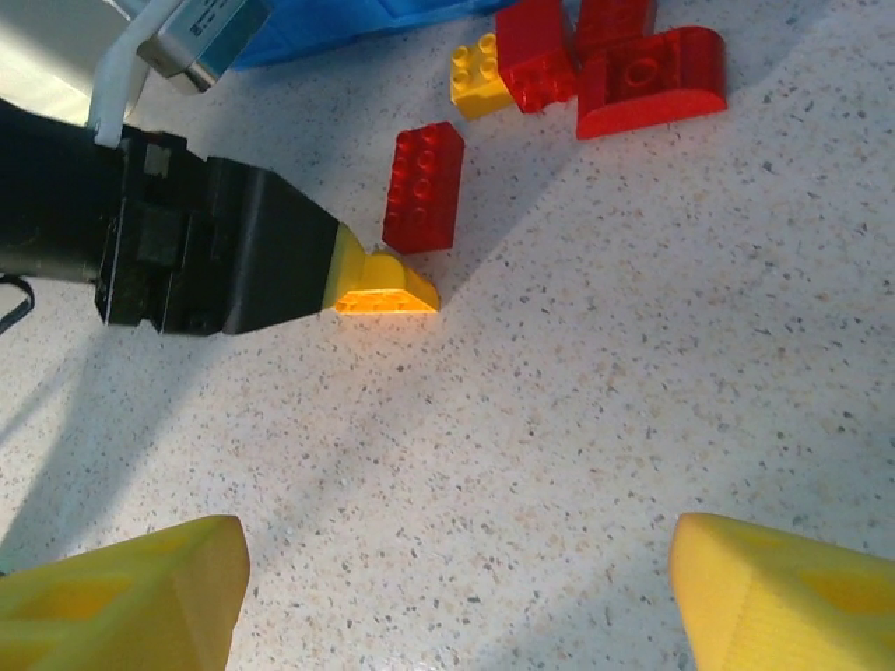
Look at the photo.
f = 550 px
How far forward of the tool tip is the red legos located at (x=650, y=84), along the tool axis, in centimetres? 18.3 centimetres forward.
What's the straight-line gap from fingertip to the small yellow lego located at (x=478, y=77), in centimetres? I'd put it at 25.0 centimetres.
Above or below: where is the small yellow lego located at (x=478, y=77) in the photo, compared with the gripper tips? In the photo, the small yellow lego located at (x=478, y=77) is above the gripper tips.
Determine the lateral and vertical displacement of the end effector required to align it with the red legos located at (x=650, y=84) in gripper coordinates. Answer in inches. Go 3.2 inches to the right and 2.7 inches up.
